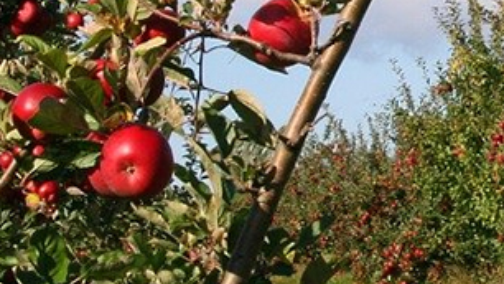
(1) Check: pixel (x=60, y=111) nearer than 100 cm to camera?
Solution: no
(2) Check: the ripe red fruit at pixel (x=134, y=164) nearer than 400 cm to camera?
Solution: yes
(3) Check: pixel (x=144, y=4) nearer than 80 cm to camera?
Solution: no
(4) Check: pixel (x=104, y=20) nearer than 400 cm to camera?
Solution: yes
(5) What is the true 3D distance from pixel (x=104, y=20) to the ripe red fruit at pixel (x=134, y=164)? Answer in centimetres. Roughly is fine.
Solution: 20
